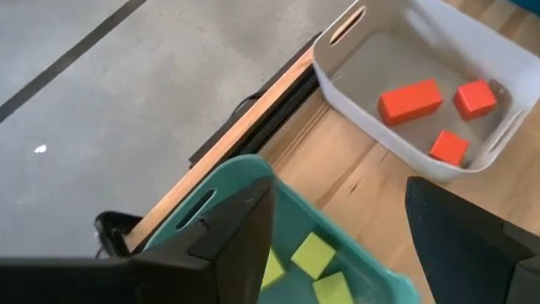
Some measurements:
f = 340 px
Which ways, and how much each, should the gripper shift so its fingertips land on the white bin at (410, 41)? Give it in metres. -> 0.103 m right, then 0.020 m up, then 0.325 m forward
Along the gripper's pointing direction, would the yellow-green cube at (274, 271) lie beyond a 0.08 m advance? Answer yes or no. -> Yes
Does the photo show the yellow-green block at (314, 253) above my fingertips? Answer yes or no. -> No
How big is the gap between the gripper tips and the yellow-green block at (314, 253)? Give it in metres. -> 0.216 m
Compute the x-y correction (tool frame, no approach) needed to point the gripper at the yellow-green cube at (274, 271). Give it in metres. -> 0.047 m left, then 0.163 m down
